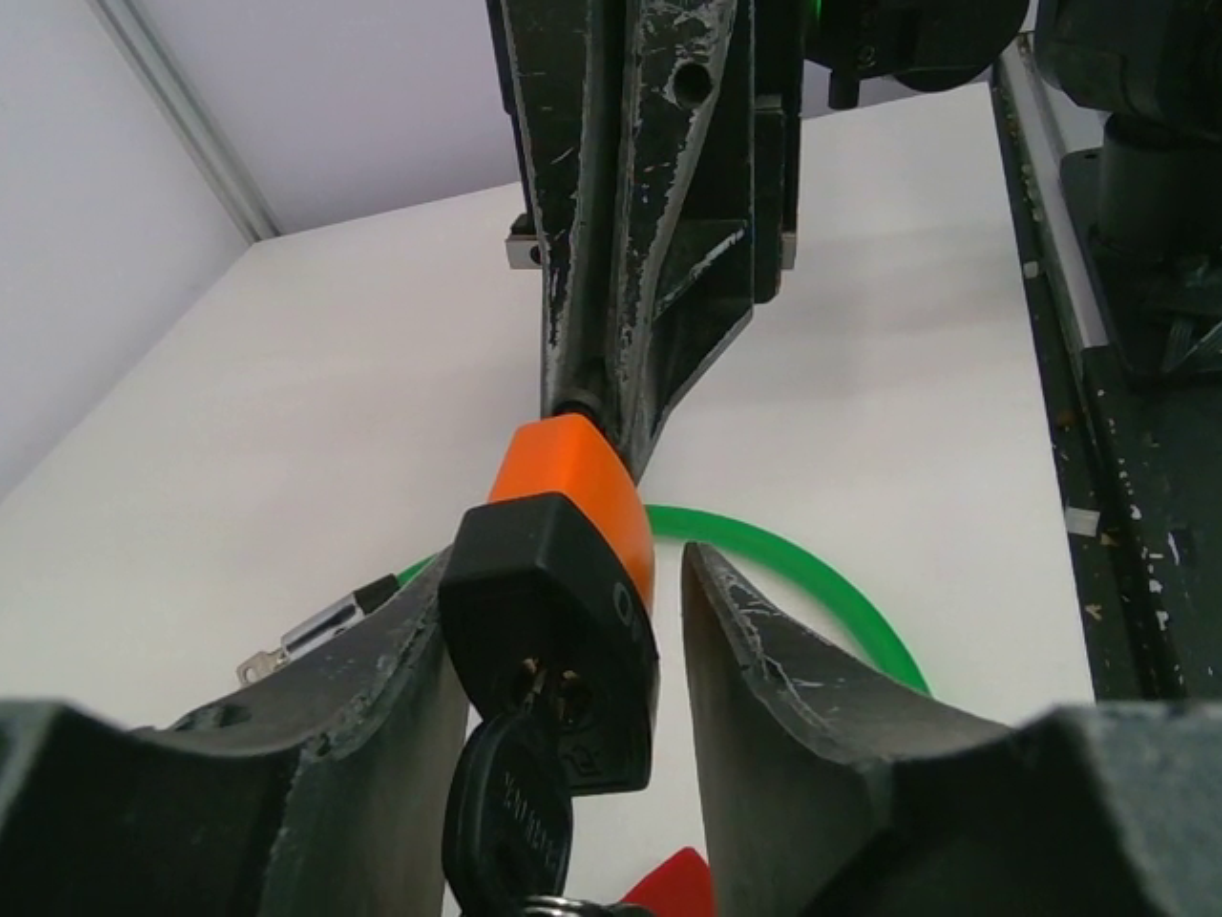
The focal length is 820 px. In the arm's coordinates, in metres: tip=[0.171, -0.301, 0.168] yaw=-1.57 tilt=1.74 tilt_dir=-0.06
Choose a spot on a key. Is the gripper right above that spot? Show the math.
Key: at (508, 812)
Spot straight below the gripper: (763, 899)
Error right in the image ~ -0.001 m
Error up in the image ~ -0.057 m (measured in the arm's xy plane; from this camera angle, the point appears above the landing spot)
Image right, in the arm's axes = (cos(yaw), sin(yaw)) = (cos(-1.57), sin(-1.57)) = (0.001, -1.000)
Image up, in the arm's axes = (-sin(yaw), cos(yaw)) = (1.000, 0.001)
Move = error right * image right + error up * image up = -0.001 * (0.001, -1.000) + (-0.057) * (1.000, 0.001) = (-0.057, 0.001) m
Goal = tip + move = (0.171, -0.301) + (-0.057, 0.001) = (0.114, -0.300) m
Distance to move = sqrt((-0.057)**2 + 0.001**2) = 0.057 m
Lined up (within 0.02 m)? 0.057 >= 0.02, so no
